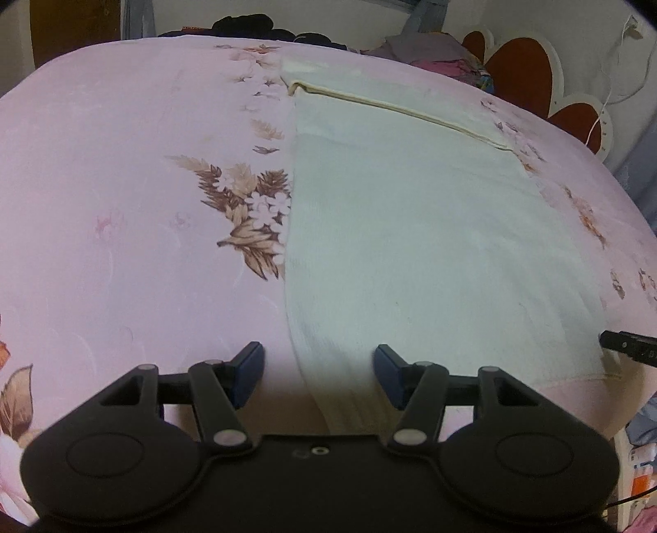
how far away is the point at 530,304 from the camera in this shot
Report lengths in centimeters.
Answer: 22.2
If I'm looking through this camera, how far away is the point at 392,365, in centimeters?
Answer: 12.9
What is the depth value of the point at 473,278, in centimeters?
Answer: 22.4
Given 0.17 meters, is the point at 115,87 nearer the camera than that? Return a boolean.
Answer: False
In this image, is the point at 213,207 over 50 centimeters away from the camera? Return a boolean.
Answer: False
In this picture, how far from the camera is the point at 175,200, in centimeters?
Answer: 20.7
